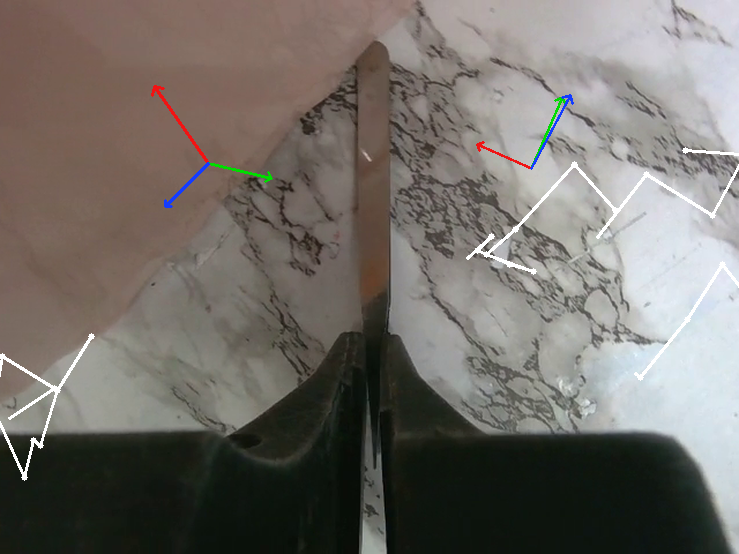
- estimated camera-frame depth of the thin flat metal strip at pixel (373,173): 5.9 inches
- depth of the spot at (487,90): 5.7 inches
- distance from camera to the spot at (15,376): 6.3 inches
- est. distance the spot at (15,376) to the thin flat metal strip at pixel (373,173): 5.0 inches
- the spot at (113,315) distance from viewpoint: 6.2 inches
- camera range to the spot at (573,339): 5.9 inches
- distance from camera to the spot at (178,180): 5.9 inches
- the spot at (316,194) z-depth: 5.9 inches
